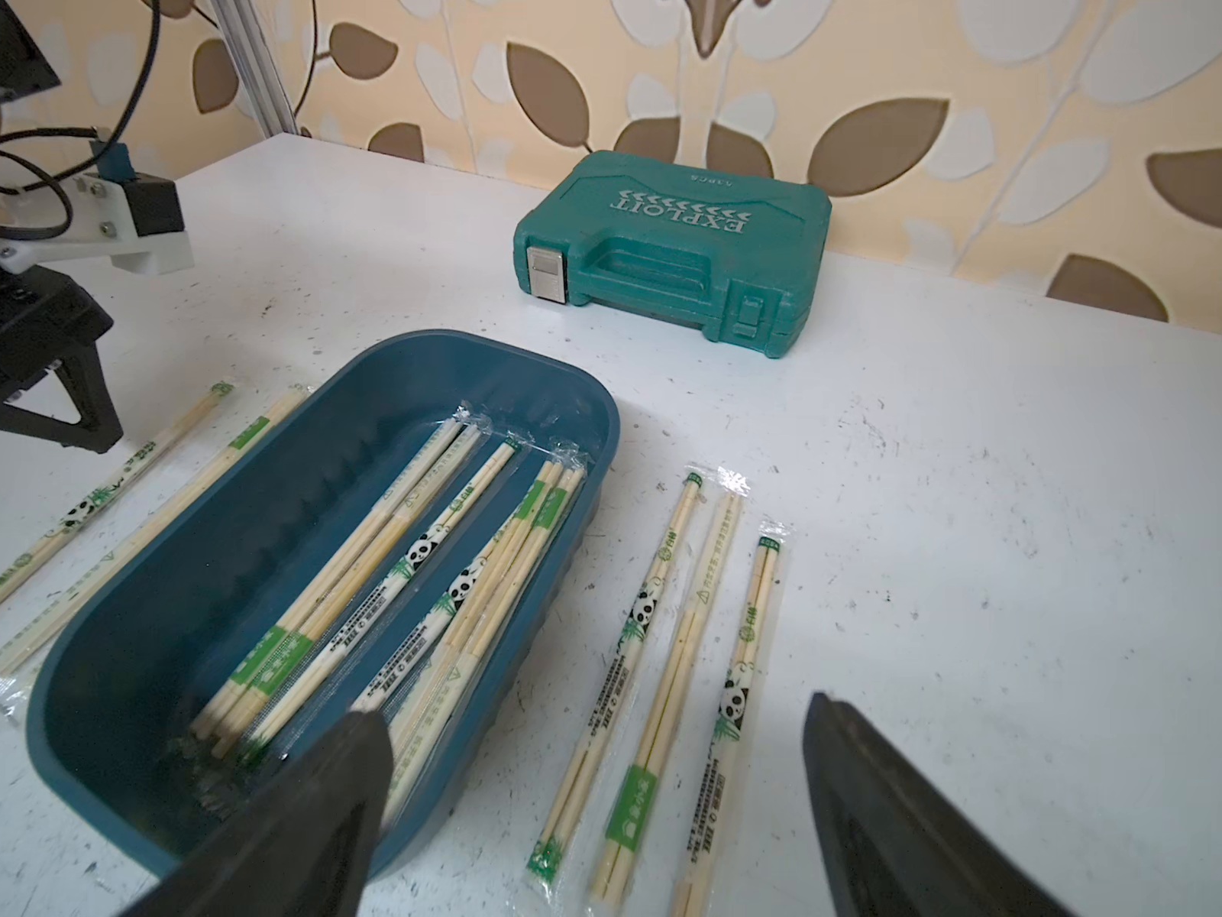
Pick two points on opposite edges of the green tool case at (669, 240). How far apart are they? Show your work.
Real size ≈ 24.0 cm
Endpoints: (536, 207), (816, 278)
Size in pixels = √((816 − 536)² + (278 − 207)²) = 289 px
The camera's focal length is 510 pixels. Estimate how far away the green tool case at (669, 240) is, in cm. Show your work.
Distance = focal length × real size / size in pixels = 510 × 24.0 / 289 = 42.4 cm
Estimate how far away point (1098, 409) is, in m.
0.37
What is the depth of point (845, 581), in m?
0.29
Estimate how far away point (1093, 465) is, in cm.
34.0
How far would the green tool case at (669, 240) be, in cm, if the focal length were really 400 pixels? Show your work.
Distance = focal length × real size / size in pixels = 400 × 24.0 / 289 = 33.2 cm
